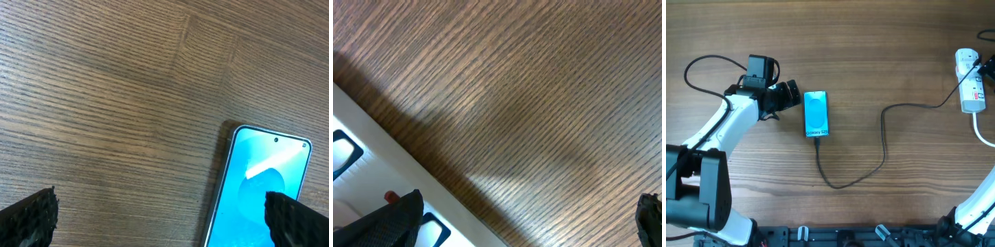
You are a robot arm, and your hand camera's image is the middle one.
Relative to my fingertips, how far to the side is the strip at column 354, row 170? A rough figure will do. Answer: 0.08 m left.
